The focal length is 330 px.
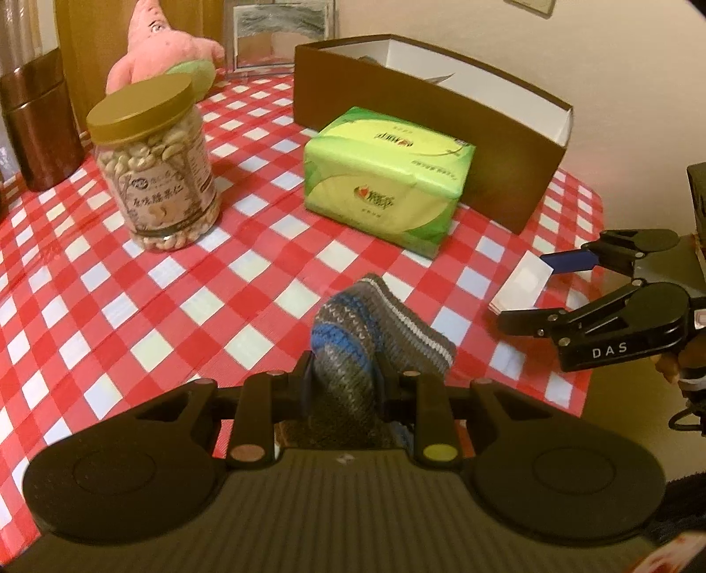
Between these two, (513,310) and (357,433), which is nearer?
(357,433)

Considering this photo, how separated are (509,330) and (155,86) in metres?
0.328

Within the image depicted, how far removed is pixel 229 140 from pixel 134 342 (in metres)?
0.294

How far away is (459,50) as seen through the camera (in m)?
0.449

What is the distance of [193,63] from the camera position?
0.399m

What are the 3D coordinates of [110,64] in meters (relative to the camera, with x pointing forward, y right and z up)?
(0.379, -0.421, 0.386)

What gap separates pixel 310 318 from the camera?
0.804 feet

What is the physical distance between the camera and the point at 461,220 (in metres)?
0.331

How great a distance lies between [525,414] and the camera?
0.074 meters

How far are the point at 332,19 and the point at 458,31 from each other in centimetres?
25.1

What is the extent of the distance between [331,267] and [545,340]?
0.652ft

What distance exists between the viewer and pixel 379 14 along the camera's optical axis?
18.87 inches

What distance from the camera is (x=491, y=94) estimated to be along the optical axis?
0.438 meters

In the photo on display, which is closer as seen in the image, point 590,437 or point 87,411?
point 590,437

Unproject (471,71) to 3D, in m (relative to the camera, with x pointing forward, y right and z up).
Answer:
(0.432, 0.209, 0.341)

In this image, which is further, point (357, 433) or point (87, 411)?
point (87, 411)

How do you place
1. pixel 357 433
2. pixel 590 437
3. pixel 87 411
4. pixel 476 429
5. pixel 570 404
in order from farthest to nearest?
pixel 570 404 → pixel 87 411 → pixel 357 433 → pixel 476 429 → pixel 590 437

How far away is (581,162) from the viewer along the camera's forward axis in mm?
430

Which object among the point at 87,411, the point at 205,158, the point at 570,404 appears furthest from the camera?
the point at 205,158

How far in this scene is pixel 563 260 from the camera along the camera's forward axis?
0.765ft

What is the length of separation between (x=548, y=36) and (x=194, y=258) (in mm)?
584

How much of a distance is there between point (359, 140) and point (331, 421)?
21.5cm

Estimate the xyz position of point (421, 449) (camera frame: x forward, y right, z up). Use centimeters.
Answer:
(6.2, 1.6, -3.6)
